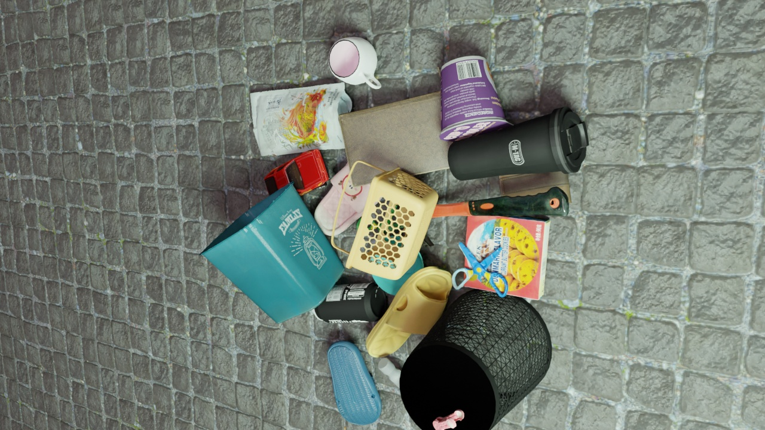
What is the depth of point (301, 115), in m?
1.15
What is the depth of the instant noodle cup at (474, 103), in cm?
96.2
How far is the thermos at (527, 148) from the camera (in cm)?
92.4
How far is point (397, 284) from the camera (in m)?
1.08
